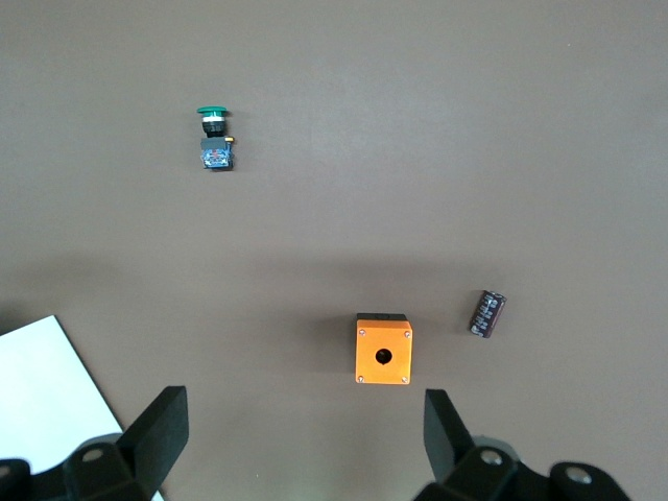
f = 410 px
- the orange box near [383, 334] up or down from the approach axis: down
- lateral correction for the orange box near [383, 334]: right
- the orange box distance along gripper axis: 35cm
